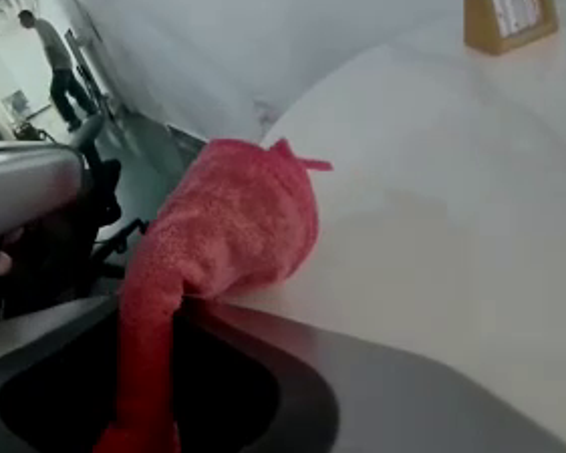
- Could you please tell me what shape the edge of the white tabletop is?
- Curved, like a rounded arc
- At what distance from the camera does the spot at <117, 9> appear?
- 1390mm
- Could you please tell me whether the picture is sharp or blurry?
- The picture is somewhat soft and blurry.
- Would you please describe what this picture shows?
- A red cloth hangs from a dark gripper beside a white table with a curved edge, while a person stands in the background.
